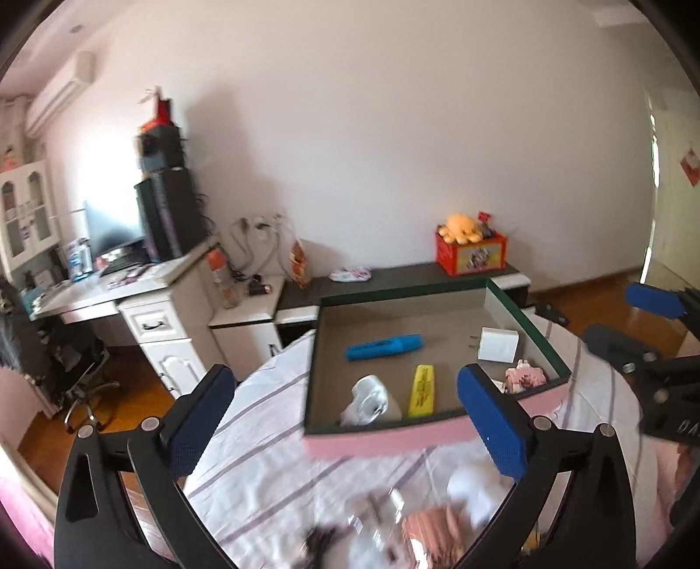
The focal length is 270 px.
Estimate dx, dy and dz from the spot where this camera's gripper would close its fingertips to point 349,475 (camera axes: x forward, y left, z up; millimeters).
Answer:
(82, -6, -143)

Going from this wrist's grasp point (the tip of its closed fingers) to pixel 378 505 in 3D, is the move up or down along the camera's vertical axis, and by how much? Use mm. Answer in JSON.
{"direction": "down", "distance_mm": 156}

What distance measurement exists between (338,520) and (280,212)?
124.9cm

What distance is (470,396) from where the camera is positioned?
3.58 inches

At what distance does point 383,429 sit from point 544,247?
178.0cm

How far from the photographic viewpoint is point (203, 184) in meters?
1.146

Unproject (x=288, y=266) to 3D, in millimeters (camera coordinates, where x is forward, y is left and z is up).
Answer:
(1347, 279, 111)

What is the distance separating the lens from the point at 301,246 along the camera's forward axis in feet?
4.329

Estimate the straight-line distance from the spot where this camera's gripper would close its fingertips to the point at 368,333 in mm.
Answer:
278

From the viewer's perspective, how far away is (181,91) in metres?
0.910

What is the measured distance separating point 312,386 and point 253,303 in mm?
952

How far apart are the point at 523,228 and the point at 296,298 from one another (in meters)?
1.364

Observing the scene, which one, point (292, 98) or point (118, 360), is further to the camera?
point (118, 360)

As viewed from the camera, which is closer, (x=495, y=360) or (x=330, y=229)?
(x=495, y=360)

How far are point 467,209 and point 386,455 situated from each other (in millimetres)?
1345

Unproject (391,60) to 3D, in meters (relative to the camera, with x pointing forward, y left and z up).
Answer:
(0.929, -0.228, 1.087)

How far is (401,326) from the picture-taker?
40.8cm

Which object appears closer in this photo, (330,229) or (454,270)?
(454,270)

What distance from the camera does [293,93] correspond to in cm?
99.3

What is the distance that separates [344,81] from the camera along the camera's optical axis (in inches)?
38.54

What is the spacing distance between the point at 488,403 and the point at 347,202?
1.245 metres

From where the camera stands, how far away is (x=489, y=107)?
102.3cm

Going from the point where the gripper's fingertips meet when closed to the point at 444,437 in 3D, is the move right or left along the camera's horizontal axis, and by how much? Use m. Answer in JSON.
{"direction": "right", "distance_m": 0.097}

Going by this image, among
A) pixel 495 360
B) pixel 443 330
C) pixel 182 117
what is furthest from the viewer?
pixel 182 117

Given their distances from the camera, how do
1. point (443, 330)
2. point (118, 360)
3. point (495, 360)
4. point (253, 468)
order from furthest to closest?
point (118, 360) > point (443, 330) > point (495, 360) > point (253, 468)

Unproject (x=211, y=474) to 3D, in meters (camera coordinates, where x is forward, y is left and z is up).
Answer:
(0.211, 0.140, -0.198)

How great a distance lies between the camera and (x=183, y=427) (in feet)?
0.208
